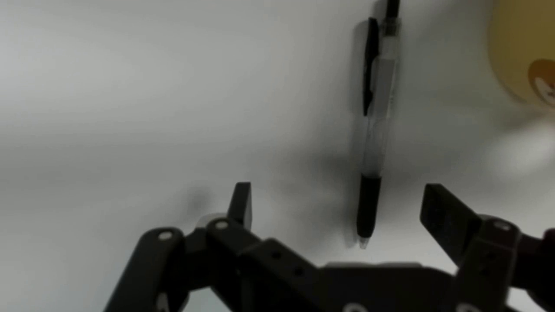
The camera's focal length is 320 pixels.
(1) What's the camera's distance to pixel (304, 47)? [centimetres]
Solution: 15.2
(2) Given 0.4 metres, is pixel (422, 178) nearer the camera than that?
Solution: Yes.
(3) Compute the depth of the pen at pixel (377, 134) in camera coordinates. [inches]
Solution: 6.6
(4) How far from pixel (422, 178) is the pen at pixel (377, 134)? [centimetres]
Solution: 4.1
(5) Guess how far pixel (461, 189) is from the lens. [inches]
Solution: 7.2
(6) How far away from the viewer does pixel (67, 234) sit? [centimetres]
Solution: 19.7
